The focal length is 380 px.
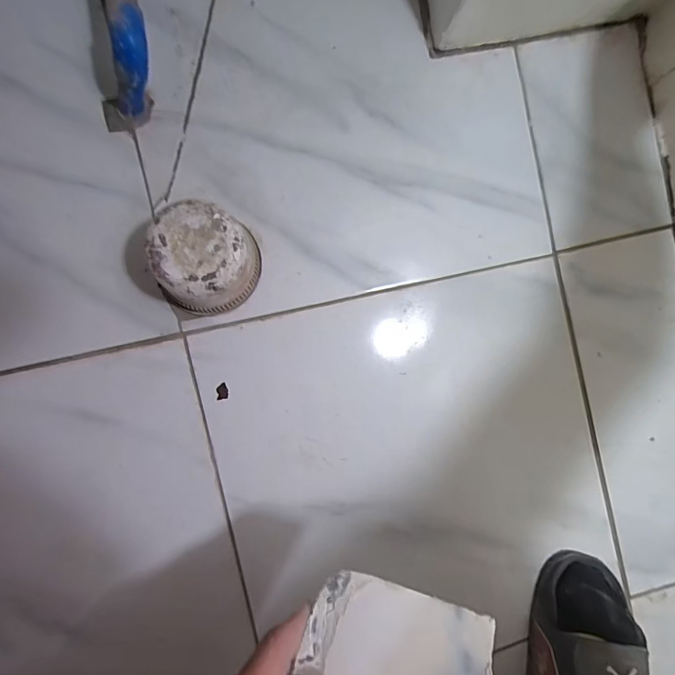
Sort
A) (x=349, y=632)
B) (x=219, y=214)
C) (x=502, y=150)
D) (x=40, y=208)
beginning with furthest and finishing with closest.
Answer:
(x=502, y=150) > (x=40, y=208) > (x=219, y=214) > (x=349, y=632)

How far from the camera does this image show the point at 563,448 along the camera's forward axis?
1.365 ft

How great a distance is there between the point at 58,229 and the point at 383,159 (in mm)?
310

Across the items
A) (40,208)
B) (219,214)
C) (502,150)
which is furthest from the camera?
(502,150)

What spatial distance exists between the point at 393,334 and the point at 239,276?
6.57 inches

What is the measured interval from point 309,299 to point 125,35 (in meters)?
0.243

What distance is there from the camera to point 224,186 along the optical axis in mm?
360

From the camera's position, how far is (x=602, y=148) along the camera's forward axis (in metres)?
0.413

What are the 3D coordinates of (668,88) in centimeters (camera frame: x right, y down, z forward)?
(34.5, -26.0, 39.6)

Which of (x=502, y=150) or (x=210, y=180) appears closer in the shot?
(x=210, y=180)

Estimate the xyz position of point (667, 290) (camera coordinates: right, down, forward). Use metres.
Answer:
(0.371, -0.053, 0.428)

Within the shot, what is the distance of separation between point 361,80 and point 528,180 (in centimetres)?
20.3

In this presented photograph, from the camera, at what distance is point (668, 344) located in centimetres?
43.1

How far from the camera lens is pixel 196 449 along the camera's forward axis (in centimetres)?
35.5

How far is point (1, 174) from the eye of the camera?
0.331 metres

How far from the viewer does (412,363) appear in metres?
0.392

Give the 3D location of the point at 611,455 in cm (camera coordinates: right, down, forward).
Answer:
(30.8, 13.3, 42.7)

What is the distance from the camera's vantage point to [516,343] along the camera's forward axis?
0.411m

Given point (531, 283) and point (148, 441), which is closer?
point (148, 441)

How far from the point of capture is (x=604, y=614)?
14.70 inches

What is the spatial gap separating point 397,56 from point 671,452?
1.720ft

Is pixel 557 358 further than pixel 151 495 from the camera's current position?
Yes

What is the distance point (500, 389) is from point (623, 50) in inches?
15.36
